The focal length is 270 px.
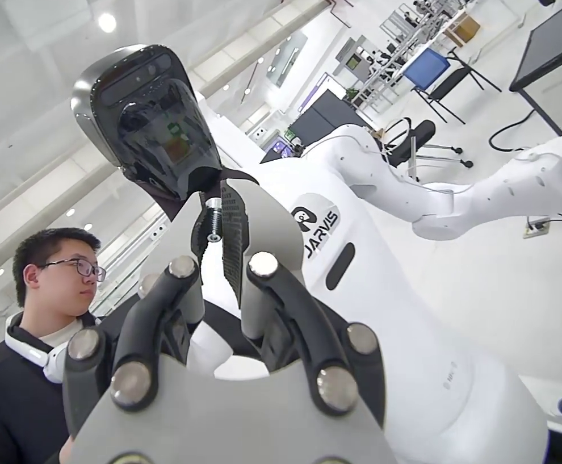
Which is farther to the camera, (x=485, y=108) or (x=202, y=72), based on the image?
(x=202, y=72)

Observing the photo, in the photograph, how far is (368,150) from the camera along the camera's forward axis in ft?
1.659

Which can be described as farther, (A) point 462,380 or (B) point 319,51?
(B) point 319,51

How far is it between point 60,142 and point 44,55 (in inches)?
53.56

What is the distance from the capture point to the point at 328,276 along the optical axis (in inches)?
13.66

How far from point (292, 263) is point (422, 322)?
0.393 meters

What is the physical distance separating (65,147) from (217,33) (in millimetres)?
3417

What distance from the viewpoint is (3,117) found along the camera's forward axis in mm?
2593

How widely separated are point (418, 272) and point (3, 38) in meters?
4.392

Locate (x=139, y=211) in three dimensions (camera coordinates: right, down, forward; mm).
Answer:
(-3095, -401, 5483)

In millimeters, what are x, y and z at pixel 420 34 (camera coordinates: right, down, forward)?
(2526, -3517, 4758)

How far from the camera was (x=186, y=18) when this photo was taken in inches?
147.81

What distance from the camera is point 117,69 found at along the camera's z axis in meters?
0.273

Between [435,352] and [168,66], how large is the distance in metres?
0.530

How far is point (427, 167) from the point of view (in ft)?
10.093

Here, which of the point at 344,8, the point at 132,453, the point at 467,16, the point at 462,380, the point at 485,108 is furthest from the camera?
the point at 344,8

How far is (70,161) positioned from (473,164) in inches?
197.44

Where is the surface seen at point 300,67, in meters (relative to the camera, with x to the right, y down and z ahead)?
(0.422, -3.822, 6.061)

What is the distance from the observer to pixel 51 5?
7.193ft

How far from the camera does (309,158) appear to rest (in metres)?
0.490

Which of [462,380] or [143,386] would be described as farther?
[462,380]

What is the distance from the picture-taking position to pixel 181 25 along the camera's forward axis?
3.788 m

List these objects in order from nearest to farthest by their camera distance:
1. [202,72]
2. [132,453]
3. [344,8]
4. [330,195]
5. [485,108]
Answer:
[132,453] → [330,195] → [485,108] → [202,72] → [344,8]
